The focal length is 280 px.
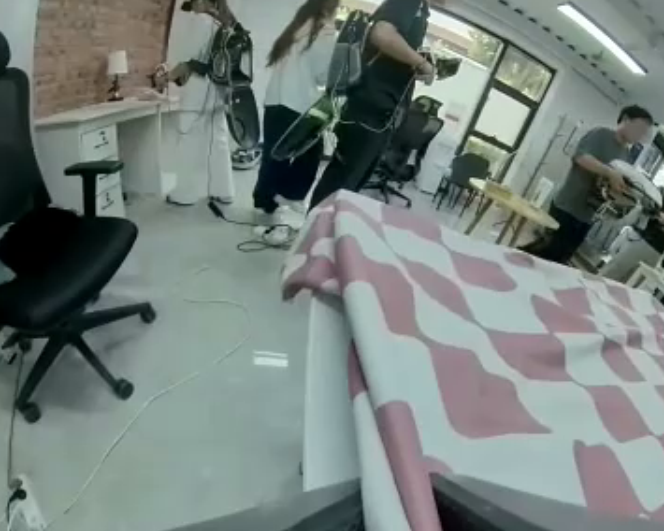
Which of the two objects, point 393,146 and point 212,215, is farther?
point 393,146

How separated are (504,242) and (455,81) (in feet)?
13.56

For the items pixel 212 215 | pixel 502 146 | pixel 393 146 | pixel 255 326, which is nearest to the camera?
pixel 255 326

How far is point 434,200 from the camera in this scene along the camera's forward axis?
4.41 m

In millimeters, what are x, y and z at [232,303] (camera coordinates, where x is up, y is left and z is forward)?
(-203, 573, 1667)

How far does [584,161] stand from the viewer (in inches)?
65.95

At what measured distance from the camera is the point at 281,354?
4.601 feet

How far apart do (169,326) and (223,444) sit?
73.5cm

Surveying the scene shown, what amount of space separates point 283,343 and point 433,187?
427.8 cm

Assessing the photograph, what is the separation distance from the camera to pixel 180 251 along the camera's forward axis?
2.04 meters

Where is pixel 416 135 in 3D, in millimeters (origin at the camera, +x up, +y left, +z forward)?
(1492, -864, 3107)

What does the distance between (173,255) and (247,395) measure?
4.151 feet

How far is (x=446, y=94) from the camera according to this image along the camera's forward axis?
4.59 m

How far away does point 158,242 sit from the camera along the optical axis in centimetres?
211.3

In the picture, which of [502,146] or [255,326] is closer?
[255,326]

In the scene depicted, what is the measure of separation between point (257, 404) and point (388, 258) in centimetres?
115.2

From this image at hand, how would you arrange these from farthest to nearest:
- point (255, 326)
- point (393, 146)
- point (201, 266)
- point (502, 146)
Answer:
point (502, 146), point (393, 146), point (201, 266), point (255, 326)

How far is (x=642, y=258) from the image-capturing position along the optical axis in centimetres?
193.4

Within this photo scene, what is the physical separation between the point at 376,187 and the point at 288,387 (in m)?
3.10

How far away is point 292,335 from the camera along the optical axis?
4.981 ft

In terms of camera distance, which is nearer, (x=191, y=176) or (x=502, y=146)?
(x=191, y=176)

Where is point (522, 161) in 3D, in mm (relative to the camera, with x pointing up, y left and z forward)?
(2235, -3499, 4777)

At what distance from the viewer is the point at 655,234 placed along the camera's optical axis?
1.80 metres
